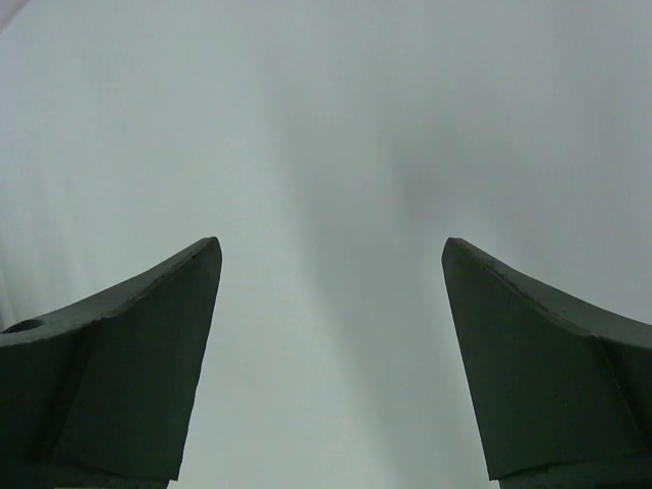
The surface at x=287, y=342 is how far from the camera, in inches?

14.2 in

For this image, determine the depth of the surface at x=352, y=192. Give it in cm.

33.9 cm

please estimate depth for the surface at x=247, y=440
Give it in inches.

14.8 in

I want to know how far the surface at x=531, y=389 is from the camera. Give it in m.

0.087 m

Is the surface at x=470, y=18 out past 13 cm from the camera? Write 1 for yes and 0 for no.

1

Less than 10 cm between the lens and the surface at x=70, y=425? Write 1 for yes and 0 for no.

1

